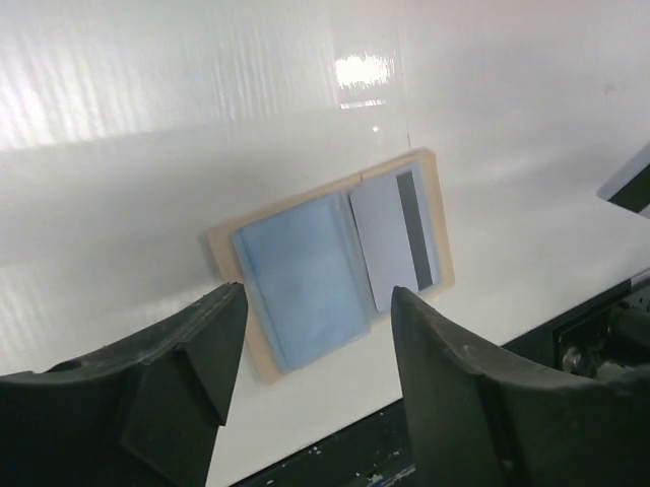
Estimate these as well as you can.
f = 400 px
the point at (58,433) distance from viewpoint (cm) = 5.3
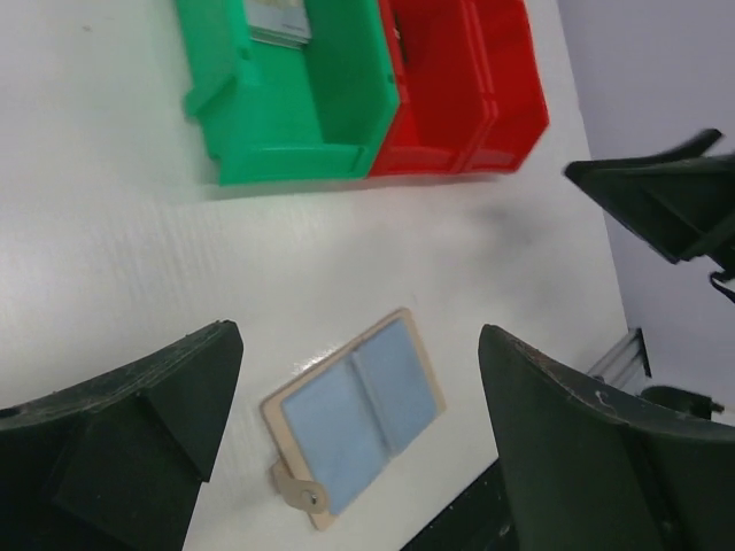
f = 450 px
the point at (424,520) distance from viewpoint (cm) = 38.8
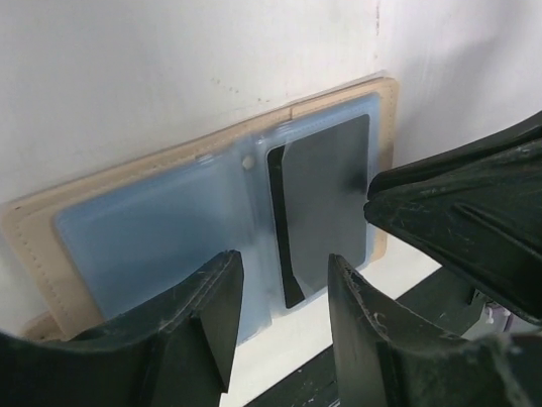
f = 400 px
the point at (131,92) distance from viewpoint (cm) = 11.9
